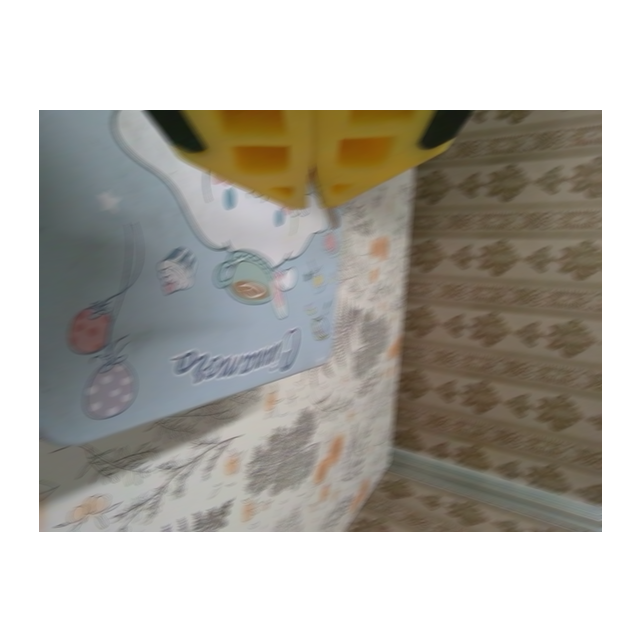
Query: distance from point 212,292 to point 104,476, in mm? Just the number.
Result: 128
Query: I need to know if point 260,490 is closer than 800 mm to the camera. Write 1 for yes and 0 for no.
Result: 1
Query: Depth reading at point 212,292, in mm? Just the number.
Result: 135
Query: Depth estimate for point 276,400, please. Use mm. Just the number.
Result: 320
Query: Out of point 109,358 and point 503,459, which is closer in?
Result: point 109,358
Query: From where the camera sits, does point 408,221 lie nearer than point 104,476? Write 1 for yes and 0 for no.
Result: 0
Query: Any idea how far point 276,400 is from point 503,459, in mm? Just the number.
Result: 595
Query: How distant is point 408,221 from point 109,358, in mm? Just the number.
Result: 619
